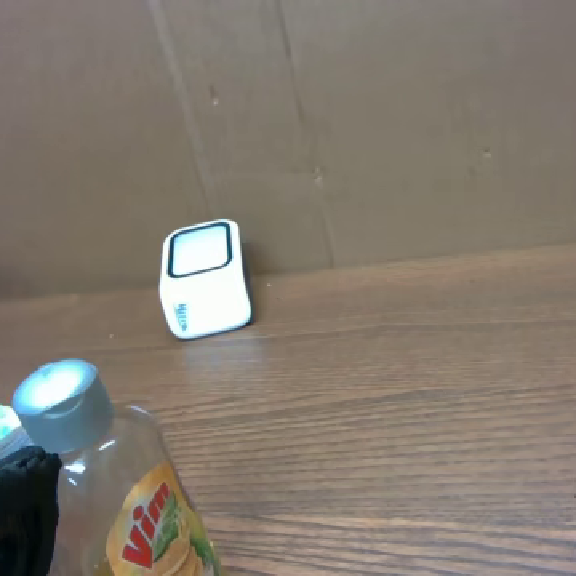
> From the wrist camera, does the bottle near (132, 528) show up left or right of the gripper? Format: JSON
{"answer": "left"}
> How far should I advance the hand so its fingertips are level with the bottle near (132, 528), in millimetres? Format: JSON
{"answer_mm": 76}
